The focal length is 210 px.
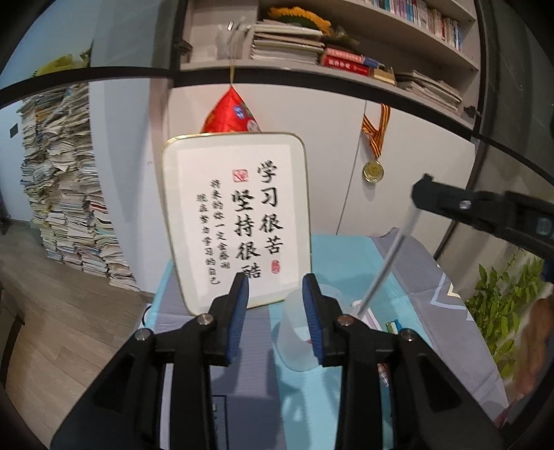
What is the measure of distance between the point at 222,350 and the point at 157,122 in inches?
22.50

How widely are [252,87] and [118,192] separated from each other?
0.485 m

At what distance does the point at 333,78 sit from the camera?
44.5 cm

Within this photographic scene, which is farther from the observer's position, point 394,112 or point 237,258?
point 394,112

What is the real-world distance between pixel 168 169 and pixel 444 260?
1.123 m

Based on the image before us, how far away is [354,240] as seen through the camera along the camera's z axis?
0.460 metres

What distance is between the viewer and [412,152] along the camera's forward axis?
0.536m

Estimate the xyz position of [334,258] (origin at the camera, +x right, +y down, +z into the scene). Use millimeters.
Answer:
(110, 63, 406)

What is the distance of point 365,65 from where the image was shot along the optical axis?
1.365 feet

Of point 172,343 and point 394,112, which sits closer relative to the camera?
point 172,343

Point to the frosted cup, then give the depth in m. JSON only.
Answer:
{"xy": [293, 342], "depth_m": 0.186}

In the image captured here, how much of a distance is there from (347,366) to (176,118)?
1.970 feet

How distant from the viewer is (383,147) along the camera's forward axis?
0.531m

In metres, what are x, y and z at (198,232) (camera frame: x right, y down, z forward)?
(-0.100, 0.008, 0.252)

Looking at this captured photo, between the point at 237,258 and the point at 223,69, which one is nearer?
the point at 237,258

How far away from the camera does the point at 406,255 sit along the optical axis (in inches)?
16.86

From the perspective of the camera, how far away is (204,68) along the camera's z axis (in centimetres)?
41.3

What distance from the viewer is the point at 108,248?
2.395 feet
